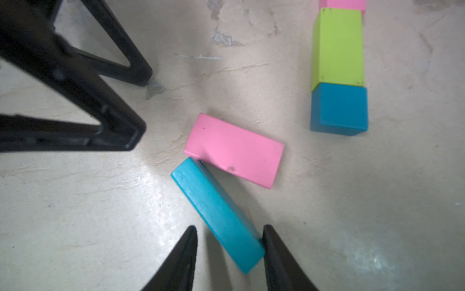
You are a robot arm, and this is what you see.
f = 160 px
Measured from the camera, the closer of the small square teal block seen at (339, 102) and the long teal block seen at (236, 233) is the long teal block.
The real width of the long pink block seen at (246, 154) is roughly 27 mm.
Along its longest axis, the long pink block seen at (246, 154) measures 60 mm.
